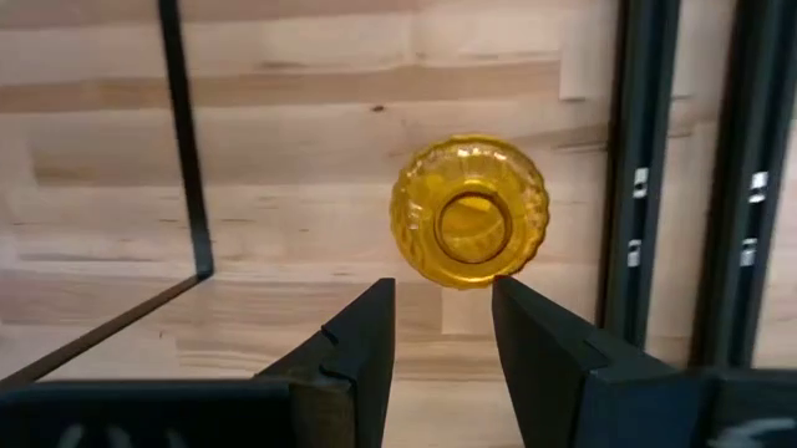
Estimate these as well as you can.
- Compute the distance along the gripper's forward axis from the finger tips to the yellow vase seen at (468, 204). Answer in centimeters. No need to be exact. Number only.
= 3
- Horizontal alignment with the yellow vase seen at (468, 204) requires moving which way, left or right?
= right
